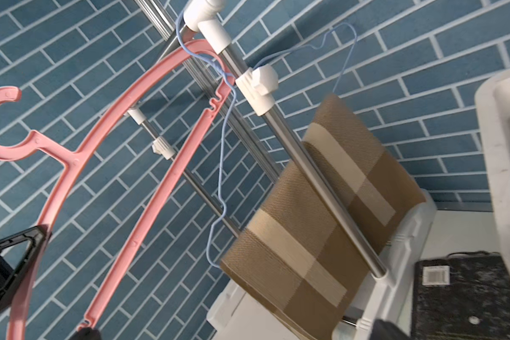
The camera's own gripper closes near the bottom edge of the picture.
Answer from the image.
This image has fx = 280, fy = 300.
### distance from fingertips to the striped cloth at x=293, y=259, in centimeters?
around 29.9 cm

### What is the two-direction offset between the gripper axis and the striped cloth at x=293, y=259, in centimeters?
right by 8.3 cm, down by 17.5 cm

